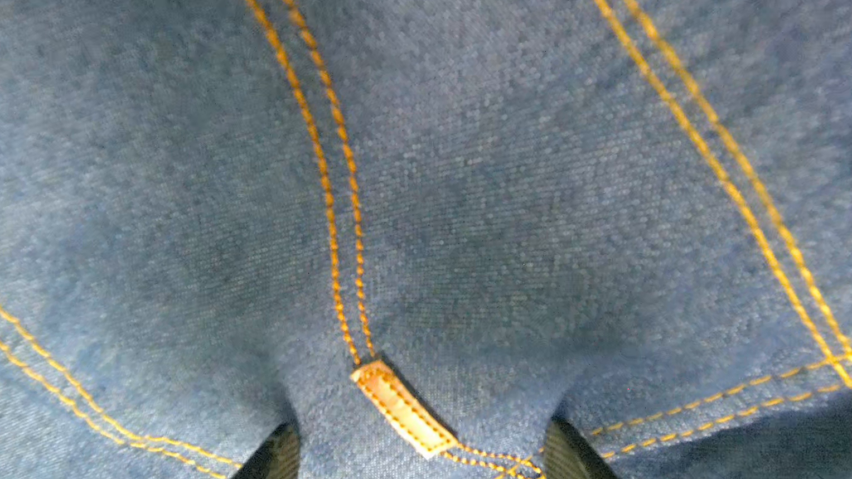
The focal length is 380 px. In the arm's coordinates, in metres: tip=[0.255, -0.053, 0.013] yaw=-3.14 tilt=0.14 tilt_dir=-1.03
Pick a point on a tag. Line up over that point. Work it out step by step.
Tag: pixel (402, 410)
Going straight down, the gripper lands at: (413, 445)
Gap right in the image ≈ -0.003 m
Gap up in the image ≈ 0.011 m
Image right, in the arm's axes = (cos(yaw), sin(yaw)) = (cos(-3.14), sin(-3.14)) = (-1.000, -0.002)
Image up, in the arm's axes = (-sin(yaw), cos(yaw)) = (0.002, -1.000)
Move = gap right × image right + gap up × image up = -0.003 × (-1.000, -0.002) + 0.011 × (0.002, -1.000) = (0.003, -0.011) m
Goal = tip + move = (0.255, -0.053) + (0.003, -0.011) = (0.258, -0.064) m
Distance to move = √(0.003² + (-0.011)²) = 0.011 m
Lined up already (within 0.02 m)? 0.011 < 0.02, so yes
